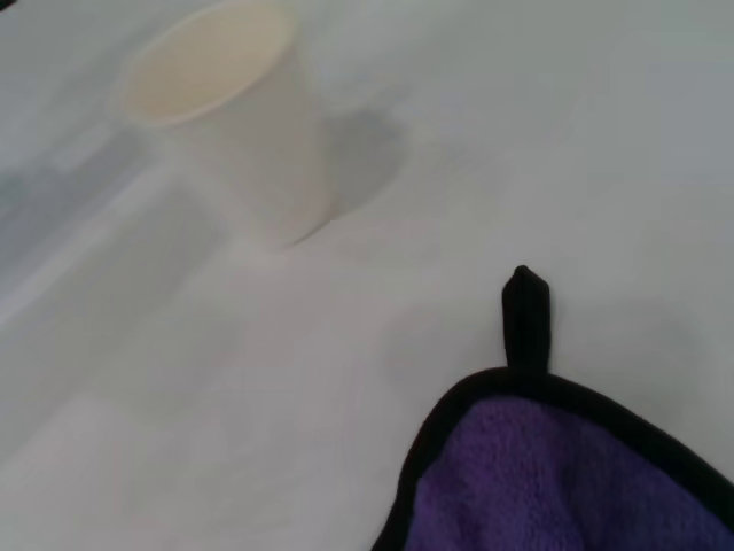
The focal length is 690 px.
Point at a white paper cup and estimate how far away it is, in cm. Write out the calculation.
Location: (218, 86)
Edges: (175, 26), (333, 200)
Apparent size = √((333 − 175)² + (200 − 26)²) = 235 px
Real size ≈ 9.5 cm
Distance from the camera = focal length × real size ÷ apparent size = 690 × 9.5 ÷ 235 = 27.9 cm
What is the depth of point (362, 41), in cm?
38.7
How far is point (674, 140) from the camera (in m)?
0.274
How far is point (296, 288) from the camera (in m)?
0.287
